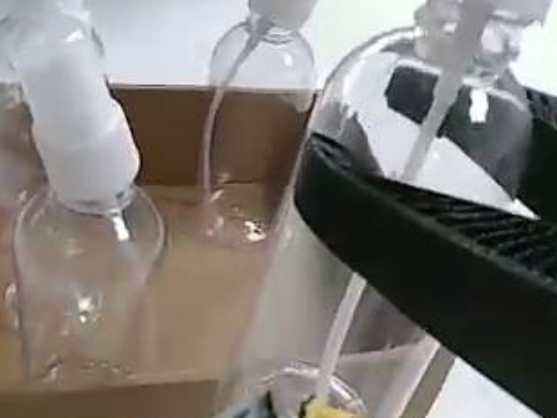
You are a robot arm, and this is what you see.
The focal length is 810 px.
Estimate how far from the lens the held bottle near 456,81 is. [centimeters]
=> I'd estimate 15.0 cm.
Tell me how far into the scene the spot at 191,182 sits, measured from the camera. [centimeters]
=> Maybe 38.0 cm.
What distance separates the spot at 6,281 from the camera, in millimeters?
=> Somewhere near 322 mm.
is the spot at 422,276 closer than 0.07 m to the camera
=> No.
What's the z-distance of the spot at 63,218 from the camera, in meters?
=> I'd estimate 0.223 m.
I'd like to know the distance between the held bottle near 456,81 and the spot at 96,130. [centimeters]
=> It comes to 9.5 cm.
